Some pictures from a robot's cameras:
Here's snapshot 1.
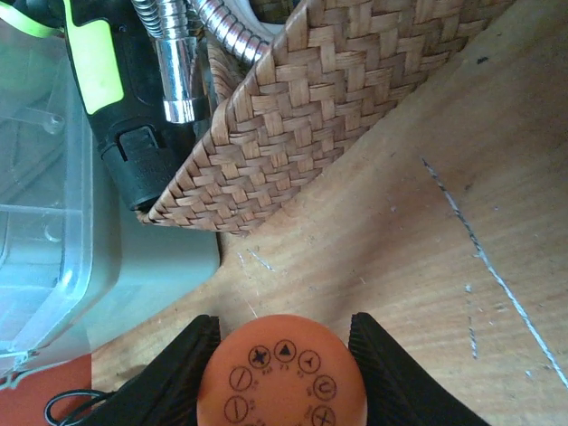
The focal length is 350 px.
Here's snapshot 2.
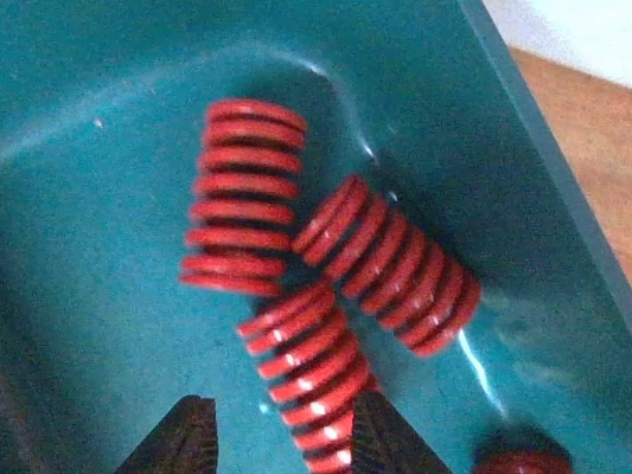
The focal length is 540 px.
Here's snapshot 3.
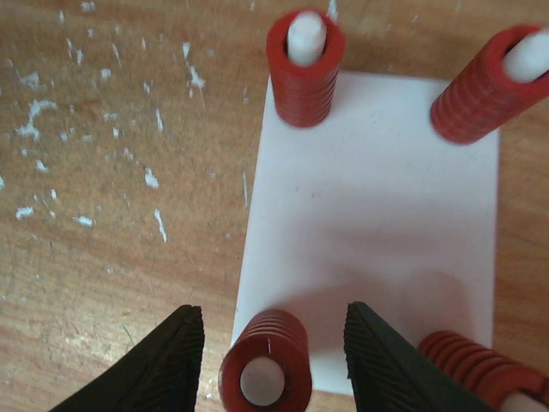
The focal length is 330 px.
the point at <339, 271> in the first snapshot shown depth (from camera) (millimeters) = 208
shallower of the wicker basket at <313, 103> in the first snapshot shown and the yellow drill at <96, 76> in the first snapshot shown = wicker basket
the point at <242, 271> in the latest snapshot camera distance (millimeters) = 164
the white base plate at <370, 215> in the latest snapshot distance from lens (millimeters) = 163
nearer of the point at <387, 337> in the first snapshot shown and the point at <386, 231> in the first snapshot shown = point at <387, 337> in the first snapshot shown
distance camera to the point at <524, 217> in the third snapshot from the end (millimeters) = 144
